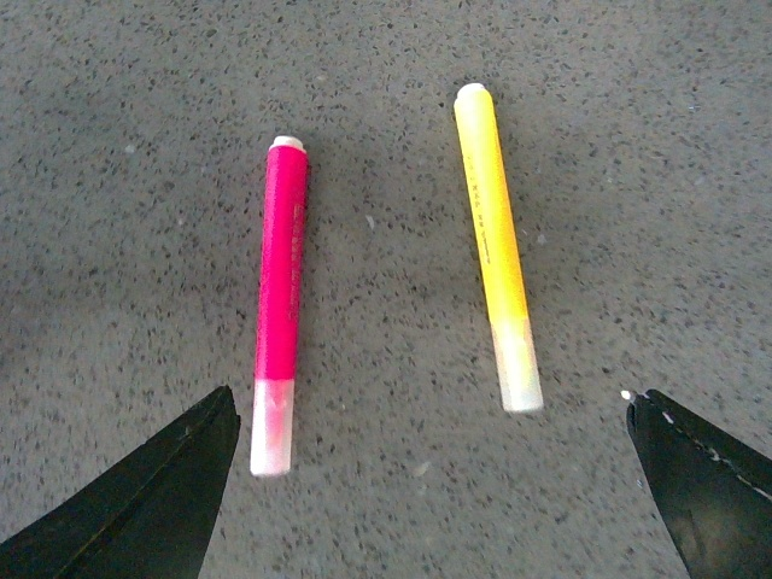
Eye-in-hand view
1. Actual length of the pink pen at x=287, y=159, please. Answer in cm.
~12.9 cm
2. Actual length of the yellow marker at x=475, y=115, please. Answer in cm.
~12.8 cm
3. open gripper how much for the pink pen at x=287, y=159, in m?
~0.015 m
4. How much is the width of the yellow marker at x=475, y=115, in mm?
~15 mm
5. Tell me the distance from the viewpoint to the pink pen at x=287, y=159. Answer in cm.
~18.6 cm
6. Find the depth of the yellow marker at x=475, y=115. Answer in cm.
~18.8 cm
